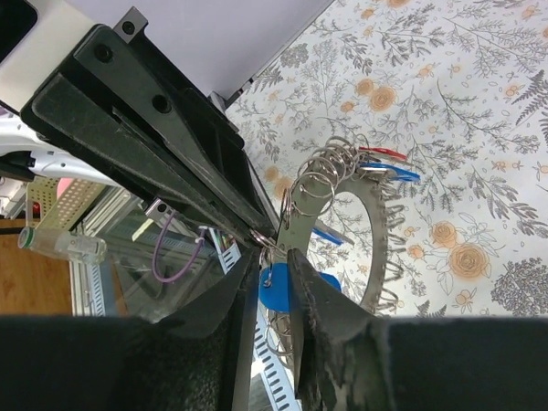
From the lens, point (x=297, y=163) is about 58.4 cm away.
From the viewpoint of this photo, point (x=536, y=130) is 39.7 cm away.
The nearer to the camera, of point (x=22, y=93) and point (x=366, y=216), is point (x=22, y=93).
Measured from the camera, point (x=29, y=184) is 108.4 cm away.
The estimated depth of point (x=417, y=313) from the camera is 41.2 cm.
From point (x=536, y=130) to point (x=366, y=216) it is 21.5 cm.
